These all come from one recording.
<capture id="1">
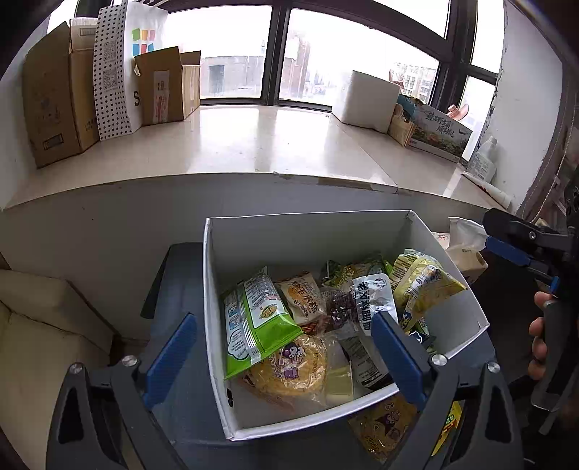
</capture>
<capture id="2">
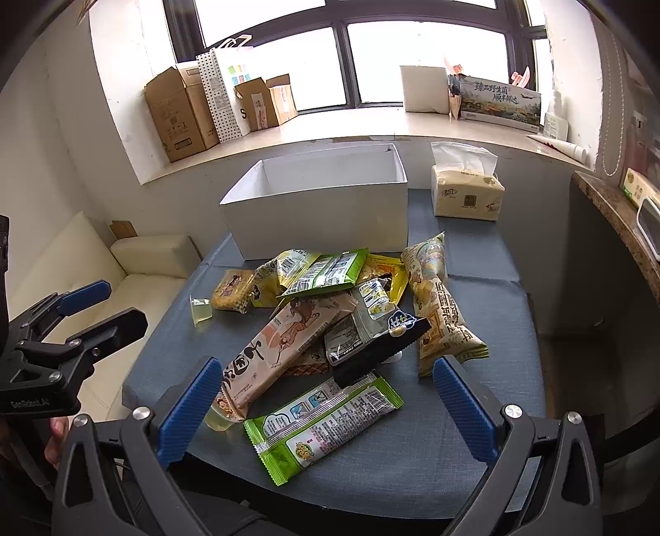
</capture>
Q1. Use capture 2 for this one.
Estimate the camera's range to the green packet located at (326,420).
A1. Approx. 220 mm.

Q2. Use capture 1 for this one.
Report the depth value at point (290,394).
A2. Approx. 179 mm.

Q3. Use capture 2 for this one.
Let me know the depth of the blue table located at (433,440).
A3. Approx. 198 mm.

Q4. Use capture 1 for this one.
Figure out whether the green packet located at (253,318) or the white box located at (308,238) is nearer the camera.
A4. The green packet.

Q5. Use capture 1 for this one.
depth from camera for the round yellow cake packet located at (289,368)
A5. Approx. 197 mm.

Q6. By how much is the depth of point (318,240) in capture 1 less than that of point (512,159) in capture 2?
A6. 113 mm.

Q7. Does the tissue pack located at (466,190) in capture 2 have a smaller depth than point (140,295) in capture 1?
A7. Yep.

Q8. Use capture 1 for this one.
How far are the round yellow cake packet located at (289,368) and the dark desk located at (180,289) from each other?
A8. Approx. 195 mm.

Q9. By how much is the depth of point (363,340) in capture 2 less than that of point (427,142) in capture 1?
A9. 325 mm.

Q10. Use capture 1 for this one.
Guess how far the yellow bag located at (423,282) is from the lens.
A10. Approx. 197 mm.

